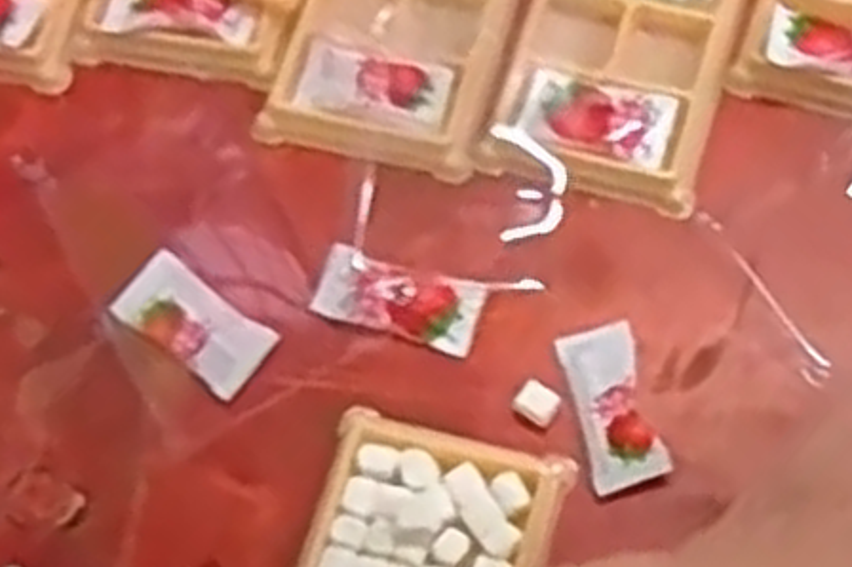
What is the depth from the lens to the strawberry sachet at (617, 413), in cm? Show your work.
Edges: (585, 330), (635, 491)
True span across the view ≈ 5.7 cm
Span in the image = √((635 − 585)² + (491 − 330)²) = 169 px
Focal length ≈ 1360 px
Depth = focal length × true span / span in the image = 1360 × 5.7 / 169 = 45.9 cm
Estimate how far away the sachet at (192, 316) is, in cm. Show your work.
Edges: (132, 277), (256, 373)
True span across the view ≈ 5.5 cm
Span in the image = √((256 − 132)² + (373 − 277)²) = 157 px
Depth = focal length × true span / span in the image = 1360 × 5.5 / 157 = 47.6 cm
